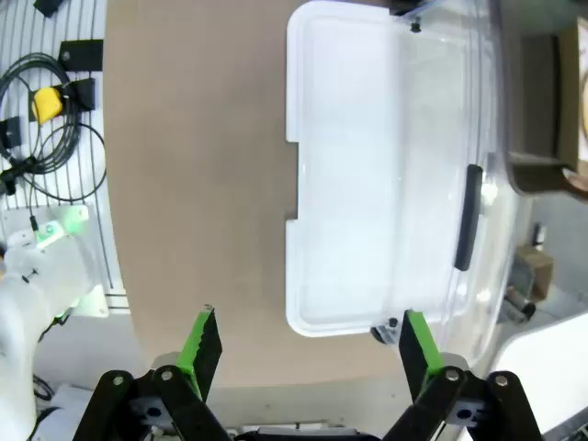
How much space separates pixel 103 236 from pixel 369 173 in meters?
0.49

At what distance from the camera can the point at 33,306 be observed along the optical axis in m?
0.38

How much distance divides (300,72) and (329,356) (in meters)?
0.43

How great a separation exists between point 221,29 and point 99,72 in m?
0.27

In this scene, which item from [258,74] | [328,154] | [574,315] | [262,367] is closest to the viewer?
[258,74]

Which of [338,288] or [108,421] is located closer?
[108,421]

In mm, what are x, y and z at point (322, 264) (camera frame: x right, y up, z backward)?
(40, -50, -462)

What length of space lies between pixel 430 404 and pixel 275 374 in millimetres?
497

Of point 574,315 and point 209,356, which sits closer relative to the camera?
point 209,356

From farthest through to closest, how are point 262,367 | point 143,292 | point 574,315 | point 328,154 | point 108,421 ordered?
point 574,315
point 262,367
point 143,292
point 328,154
point 108,421

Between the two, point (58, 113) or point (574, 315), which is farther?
point (574, 315)

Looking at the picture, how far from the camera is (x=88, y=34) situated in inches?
17.42

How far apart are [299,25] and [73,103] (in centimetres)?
40.7

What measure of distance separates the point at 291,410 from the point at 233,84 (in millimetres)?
1741

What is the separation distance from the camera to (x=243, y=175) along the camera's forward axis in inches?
16.47

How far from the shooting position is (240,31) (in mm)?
361

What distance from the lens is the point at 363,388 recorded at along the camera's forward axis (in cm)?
164.5

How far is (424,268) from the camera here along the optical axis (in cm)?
48.6

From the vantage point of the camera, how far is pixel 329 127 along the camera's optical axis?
405 mm

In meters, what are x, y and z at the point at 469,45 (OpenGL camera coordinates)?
(0.250, 0.261, -0.380)

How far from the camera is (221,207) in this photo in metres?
0.43

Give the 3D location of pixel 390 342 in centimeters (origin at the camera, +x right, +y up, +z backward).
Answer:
(13.7, -16.3, -44.5)

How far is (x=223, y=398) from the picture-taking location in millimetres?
1587
